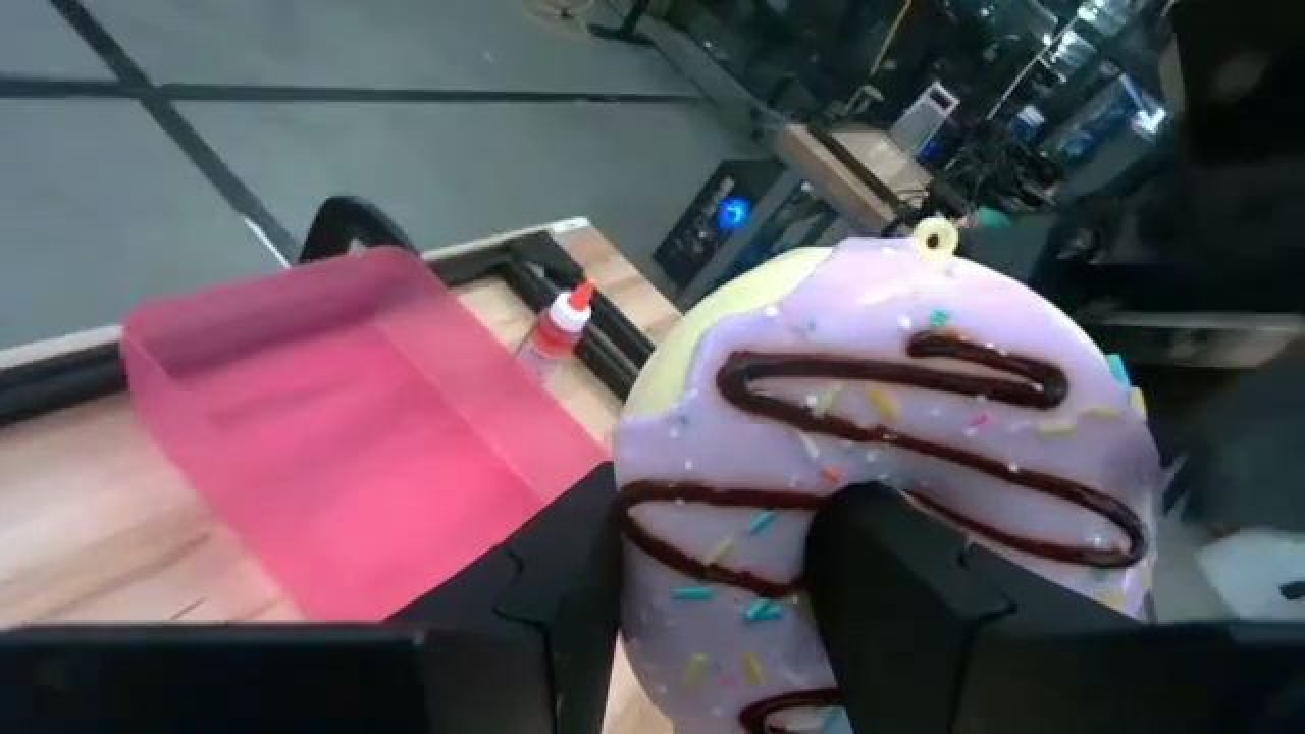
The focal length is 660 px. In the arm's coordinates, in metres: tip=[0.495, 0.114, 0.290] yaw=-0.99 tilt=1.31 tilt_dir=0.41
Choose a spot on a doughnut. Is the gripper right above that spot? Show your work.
Doughnut: pixel (898, 459)
Going straight down, the gripper lands at: (717, 489)
Offset right in the image ≈ 0.009 m
Offset up in the image ≈ -0.012 m, after correcting for the viewing angle (in raw pixels, the point is above the landing spot)
Image right, in the arm's axes = (cos(yaw), sin(yaw)) = (cos(-0.99), sin(-0.99)) = (0.549, -0.836)
Image up, in the arm's axes = (-sin(yaw), cos(yaw)) = (0.836, 0.549)
Move = offset right × image right + offset up × image up = 0.009 × (0.549, -0.836) + (-0.012) × (0.836, 0.549) = (-0.005, -0.014) m
Target = tip + move = (0.495, 0.114) + (-0.005, -0.014) = (0.490, 0.100) m
Length of the move = √((-0.005)² + (-0.014)²) = 0.015 m
Lined up (within 0.02 m)? 0.015 < 0.02, so yes
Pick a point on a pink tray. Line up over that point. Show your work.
Pink tray: pixel (347, 449)
Going straight down, the gripper lands at: (717, 489)
Offset right in the image ≈ -0.061 m
Offset up in the image ≈ 0.222 m
Image right, in the arm's axes = (cos(yaw), sin(yaw)) = (cos(-0.99), sin(-0.99)) = (0.549, -0.836)
Image up, in the arm's axes = (-sin(yaw), cos(yaw)) = (0.836, 0.549)
Move = offset right × image right + offset up × image up = -0.061 × (0.549, -0.836) + 0.222 × (0.836, 0.549) = (0.152, 0.173) m
Target = tip + move = (0.495, 0.114) + (0.152, 0.173) = (0.647, 0.287) m
Length of the move = √(0.152² + 0.173²) = 0.230 m
Lined up to begin with (within 0.02 m)? 0.230 ≥ 0.02, so no
